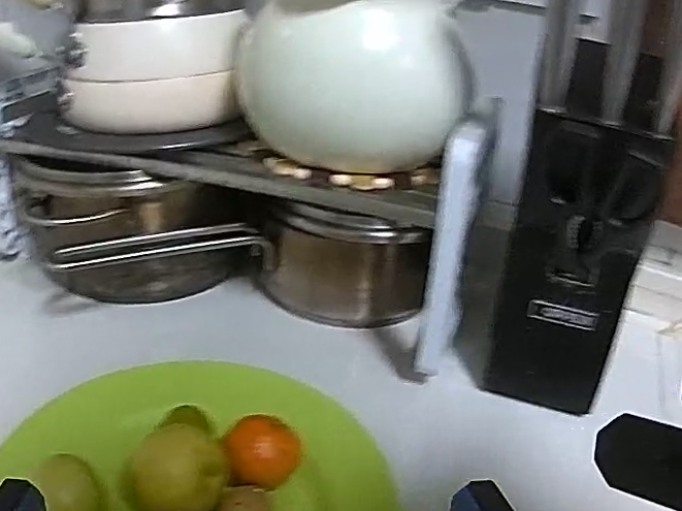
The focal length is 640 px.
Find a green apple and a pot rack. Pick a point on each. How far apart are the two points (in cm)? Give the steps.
Green apple: pixel (181, 471), depth ≈ 29.6 cm
Pot rack: pixel (213, 158), depth ≈ 42.2 cm
Gap across the image ≈ 18.2 cm
Depth gap = 42.2 − 29.6 = 12.6 cm
Straight-line distance = √(gap across the image² + depth gap²) = √(18.2² + 12.6²) = 22.1 cm
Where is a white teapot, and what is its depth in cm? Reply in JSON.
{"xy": [353, 73], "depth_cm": 33.4}
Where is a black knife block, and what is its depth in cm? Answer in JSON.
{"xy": [581, 250], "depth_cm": 34.1}
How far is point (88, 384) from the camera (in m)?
0.386
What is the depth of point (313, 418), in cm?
36.7
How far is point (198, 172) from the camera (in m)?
0.412
